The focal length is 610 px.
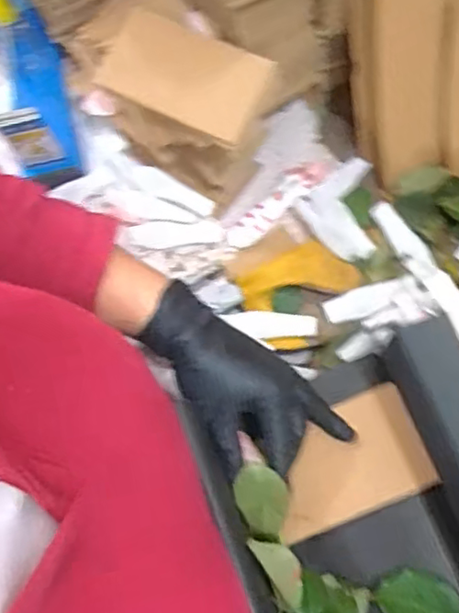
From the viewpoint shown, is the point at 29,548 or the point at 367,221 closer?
the point at 29,548

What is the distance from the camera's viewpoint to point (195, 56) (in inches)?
20.76

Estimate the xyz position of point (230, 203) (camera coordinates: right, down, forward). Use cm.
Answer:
(0.3, -11.1, 64.8)

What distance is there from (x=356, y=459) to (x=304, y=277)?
195 mm

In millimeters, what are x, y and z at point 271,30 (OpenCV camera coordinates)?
(39, -254, 550)

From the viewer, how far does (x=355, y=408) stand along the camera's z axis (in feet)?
1.571

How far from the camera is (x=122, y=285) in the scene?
1.376ft

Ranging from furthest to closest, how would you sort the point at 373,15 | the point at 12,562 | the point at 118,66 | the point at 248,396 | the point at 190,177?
the point at 190,177, the point at 118,66, the point at 373,15, the point at 248,396, the point at 12,562

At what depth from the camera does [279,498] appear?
43.0 centimetres

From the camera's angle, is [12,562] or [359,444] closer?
[12,562]

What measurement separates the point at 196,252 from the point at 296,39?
0.232m

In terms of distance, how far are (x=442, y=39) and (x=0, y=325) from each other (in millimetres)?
452

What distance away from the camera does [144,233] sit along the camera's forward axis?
639mm

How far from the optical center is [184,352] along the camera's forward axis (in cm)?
42.2

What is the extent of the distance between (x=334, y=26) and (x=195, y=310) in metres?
0.330

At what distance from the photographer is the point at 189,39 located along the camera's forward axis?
1.736ft

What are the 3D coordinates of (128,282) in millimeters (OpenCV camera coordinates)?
(-68, -17, 421)

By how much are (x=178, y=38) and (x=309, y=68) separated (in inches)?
6.04

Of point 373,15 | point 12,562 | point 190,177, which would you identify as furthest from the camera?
point 190,177

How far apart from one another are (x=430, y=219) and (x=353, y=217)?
0.253ft

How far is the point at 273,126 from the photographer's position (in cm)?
68.8

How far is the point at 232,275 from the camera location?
612mm

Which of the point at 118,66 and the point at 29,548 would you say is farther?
the point at 118,66
